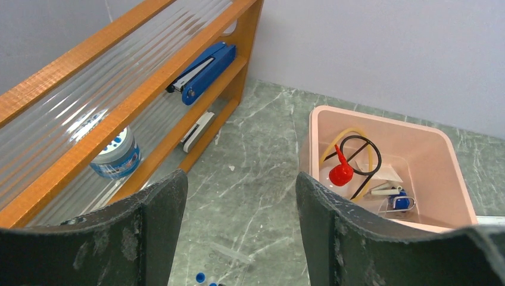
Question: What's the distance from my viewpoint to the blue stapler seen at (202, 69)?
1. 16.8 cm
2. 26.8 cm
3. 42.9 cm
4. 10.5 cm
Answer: 3

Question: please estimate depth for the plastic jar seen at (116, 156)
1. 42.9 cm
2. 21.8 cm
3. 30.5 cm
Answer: 3

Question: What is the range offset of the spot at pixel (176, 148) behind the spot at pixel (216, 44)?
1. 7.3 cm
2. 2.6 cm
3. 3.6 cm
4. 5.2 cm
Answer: 1

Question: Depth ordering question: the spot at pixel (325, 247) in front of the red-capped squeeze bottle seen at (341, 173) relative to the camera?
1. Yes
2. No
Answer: 1

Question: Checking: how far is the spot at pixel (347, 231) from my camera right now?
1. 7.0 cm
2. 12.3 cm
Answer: 1

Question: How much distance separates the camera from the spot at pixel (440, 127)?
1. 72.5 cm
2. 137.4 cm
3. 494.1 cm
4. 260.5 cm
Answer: 1

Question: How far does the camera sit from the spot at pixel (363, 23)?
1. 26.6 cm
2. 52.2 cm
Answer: 2

